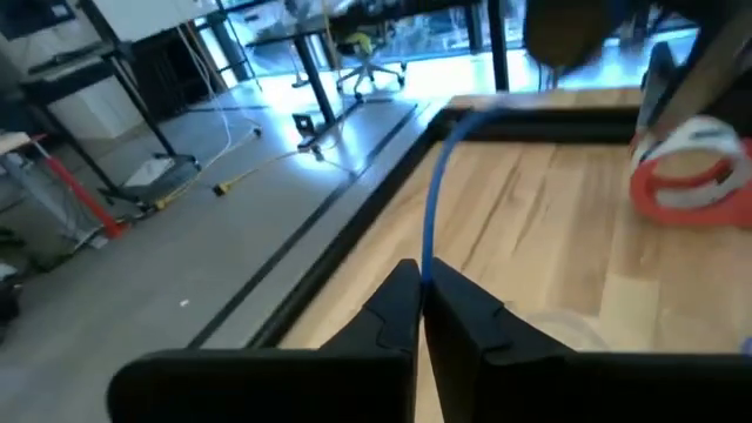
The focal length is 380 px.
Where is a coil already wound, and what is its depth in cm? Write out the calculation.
Position in the image: (706, 199)
Endpoints: (690, 119), (690, 225)
Size in the image = 225 − 119 = 106 px
Real size ≈ 9.6 cm
Depth = focal length × real size ÷ size in the image = 380 × 9.6 ÷ 106 = 34.4 cm
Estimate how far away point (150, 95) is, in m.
3.88
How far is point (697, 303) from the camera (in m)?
0.30
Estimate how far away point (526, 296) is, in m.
0.35
